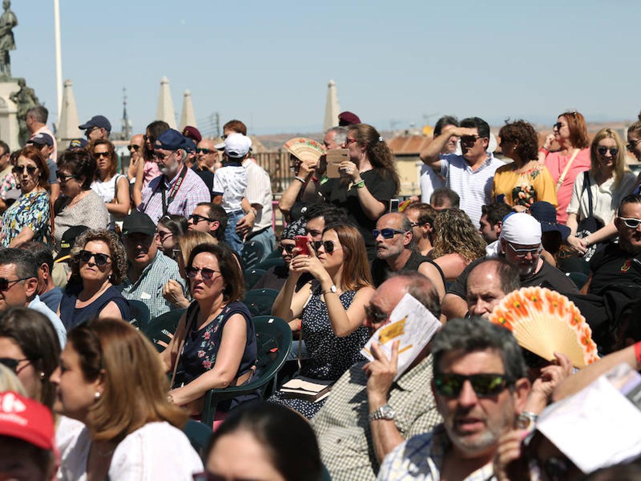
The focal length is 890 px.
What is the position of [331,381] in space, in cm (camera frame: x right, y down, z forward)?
(6, 80, 502)

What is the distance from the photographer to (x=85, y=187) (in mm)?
8008

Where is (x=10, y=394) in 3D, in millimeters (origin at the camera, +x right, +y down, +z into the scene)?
(-894, 444, 2567)

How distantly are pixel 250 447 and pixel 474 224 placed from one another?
553 cm

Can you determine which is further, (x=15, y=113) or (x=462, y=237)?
(x=15, y=113)

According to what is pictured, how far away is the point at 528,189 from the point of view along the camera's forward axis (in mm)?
7364

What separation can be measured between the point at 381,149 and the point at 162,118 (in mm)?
15307

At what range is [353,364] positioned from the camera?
4.67 m

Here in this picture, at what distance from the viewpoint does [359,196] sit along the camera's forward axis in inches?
285

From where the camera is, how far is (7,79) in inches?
1105

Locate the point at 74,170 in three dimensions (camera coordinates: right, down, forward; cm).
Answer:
(-216, -62, 783)

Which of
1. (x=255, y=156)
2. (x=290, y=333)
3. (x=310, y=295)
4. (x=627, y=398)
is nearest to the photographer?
(x=627, y=398)

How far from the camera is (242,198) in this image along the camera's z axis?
30.6 ft

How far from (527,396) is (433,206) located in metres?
4.81

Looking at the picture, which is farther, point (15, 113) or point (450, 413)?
point (15, 113)

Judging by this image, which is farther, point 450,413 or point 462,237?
point 462,237

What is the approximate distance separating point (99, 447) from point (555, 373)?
5.54ft

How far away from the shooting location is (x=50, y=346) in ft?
11.9

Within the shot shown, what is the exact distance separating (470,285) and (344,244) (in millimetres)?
1309

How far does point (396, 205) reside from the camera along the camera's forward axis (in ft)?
24.9

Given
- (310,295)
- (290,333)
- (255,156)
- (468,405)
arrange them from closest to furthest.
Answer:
(468,405)
(290,333)
(310,295)
(255,156)

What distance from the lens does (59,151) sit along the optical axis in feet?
74.6

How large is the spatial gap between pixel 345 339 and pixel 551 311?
168 cm
